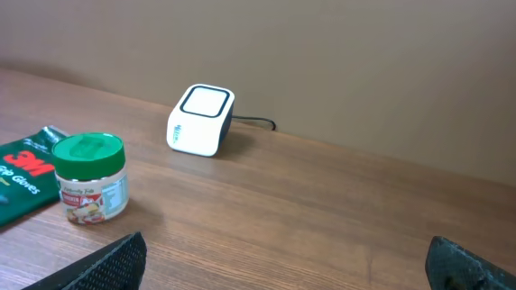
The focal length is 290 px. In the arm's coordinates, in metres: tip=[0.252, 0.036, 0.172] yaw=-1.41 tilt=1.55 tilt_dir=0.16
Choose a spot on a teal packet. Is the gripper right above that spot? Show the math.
Teal packet: at (29, 188)
Going straight down, the gripper lands: below the image
Error right in the image: about -0.271 m
Error up in the image: about 0.205 m
Image right, in the arm's axes = (cos(yaw), sin(yaw)) = (cos(-1.41), sin(-1.41)) = (0.160, -0.987)
Image up, in the arm's axes = (-sin(yaw), cos(yaw)) = (0.987, 0.160)
Move = error right * image right + error up * image up = -0.271 * (0.160, -0.987) + 0.205 * (0.987, 0.160) = (0.159, 0.300) m
New position = tip + move = (0.252, 0.036) + (0.159, 0.300) = (0.411, 0.336) m
Distance to move = sqrt(0.159^2 + 0.300^2) = 0.340 m
Lined up (within 0.02 m)? 0.340 >= 0.02, so no
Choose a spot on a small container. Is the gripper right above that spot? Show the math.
Small container: at (88, 160)
Going straight down, the gripper lands: below the image
Error right in the image: about -0.184 m
Error up in the image: about 0.183 m
Image right, in the arm's axes = (cos(yaw), sin(yaw)) = (cos(-1.41), sin(-1.41)) = (0.160, -0.987)
Image up, in the arm's axes = (-sin(yaw), cos(yaw)) = (0.987, 0.160)
Move = error right * image right + error up * image up = -0.184 * (0.160, -0.987) + 0.183 * (0.987, 0.160) = (0.151, 0.211) m
New position = tip + move = (0.252, 0.036) + (0.151, 0.211) = (0.403, 0.247) m
Distance to move = sqrt(0.151^2 + 0.211^2) = 0.259 m
Lined up (within 0.02 m)? 0.259 >= 0.02, so no
